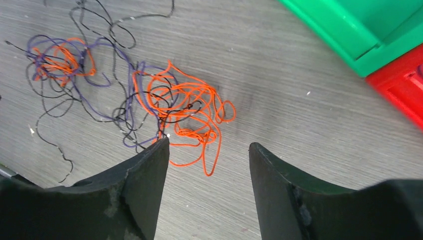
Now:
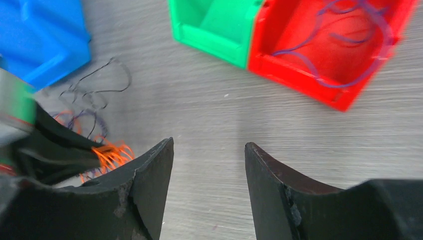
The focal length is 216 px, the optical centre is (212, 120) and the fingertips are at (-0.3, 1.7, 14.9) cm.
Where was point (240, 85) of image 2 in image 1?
[333, 86]
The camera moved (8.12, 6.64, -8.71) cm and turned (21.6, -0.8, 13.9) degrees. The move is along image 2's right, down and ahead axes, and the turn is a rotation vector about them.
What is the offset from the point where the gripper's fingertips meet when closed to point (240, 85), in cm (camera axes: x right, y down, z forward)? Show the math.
Match in image 1: (333, 86)
Lens distortion: small
Corrected for the turn = (333, 86) rotated by (-21.6, 0.8, -13.9) degrees = (334, 139)
Shift in x = 334 - 240 = 94 px
Pixels from centre = 334 - 212 = 122 px
Depth = (focal length * move right - pixels from centre * move ahead) / shift = (216 * 8.12 - 122 * (-8.71)) / 94 = (1753.92 - (-1062.62)) / 94 = 2816.54 / 94 = 30.0 cm
Right of the camera = (x - centre x) * depth / focal length = (240 - 212) * 30.0 / 216 = 3.9 cm
Down from the camera = (y - centre y) * depth / focal length = (85 - 120) * 30.0 / 216 = -4.9 cm
Offset = (right, down, depth) - fingertips = (3.9, -4.9, 30.0) - (-0.3, 1.7, 14.9) = (4.2, -6.6, 15.1) cm
Between the fingers? no
